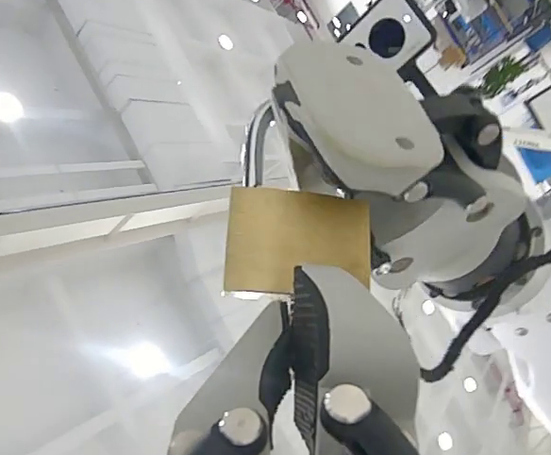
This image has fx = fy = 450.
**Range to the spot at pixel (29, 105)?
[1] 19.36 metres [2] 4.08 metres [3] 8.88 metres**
[2]

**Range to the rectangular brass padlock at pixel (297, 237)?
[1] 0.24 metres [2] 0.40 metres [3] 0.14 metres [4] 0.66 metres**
[3]

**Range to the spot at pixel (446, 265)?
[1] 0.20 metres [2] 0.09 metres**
[1]

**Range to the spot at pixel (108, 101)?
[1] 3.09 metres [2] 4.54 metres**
[2]

